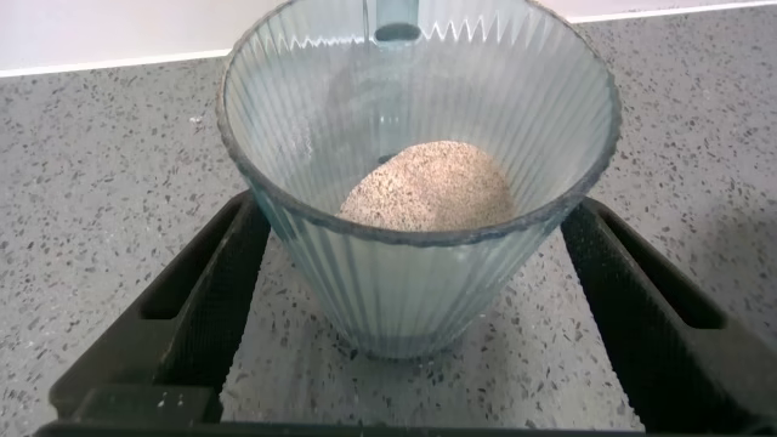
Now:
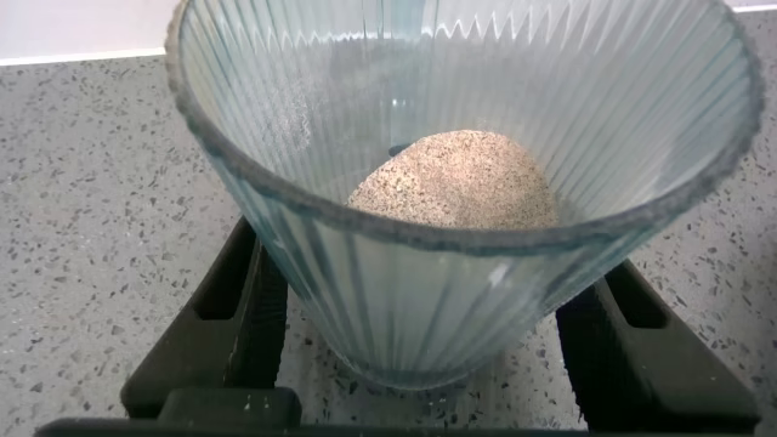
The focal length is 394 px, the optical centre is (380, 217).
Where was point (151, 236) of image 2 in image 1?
[168, 229]
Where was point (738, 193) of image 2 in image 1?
[690, 178]
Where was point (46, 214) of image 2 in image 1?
[72, 212]
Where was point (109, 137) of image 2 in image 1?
[123, 141]
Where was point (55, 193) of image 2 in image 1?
[78, 193]
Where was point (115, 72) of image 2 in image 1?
[124, 79]
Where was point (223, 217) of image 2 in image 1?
hidden
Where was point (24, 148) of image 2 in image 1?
[45, 153]
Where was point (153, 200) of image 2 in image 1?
[168, 198]
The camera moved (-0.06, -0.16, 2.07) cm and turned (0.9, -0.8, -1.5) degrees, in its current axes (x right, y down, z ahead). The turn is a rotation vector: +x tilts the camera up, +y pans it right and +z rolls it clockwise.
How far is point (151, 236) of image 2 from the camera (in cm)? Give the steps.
Match in image 1: (168, 229)
Lens distortion: small
Without the rotation = (168, 229) rotated by (-0.9, 0.8, 1.5) degrees = (175, 230)
Parallax in x = 175 - 151 = 24 px
Pixels from centre = 175 - 380 = -205 px
Depth = (focal length * move right - pixels from centre * move ahead) / parallax = (394 * (-0.06) - (-205) * 2.07) / 24 = (-23.64 - (-424.35)) / 24 = 400.71 / 24 = 16.7 cm
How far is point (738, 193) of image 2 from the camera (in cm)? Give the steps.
Match in image 1: (690, 178)
Lens distortion: small
Without the rotation = (690, 178) rotated by (-0.9, 0.8, 1.5) degrees = (699, 192)
Parallax in x = 699 - 738 = -39 px
Pixels from centre = 699 - 380 = 319 px
Depth = (focal length * move right - pixels from centre * move ahead) / parallax = (394 * (-0.06) - 319 * 2.07) / (-39) = (-23.64 - 660.33) / (-39) = -683.97 / (-39) = 17.5 cm
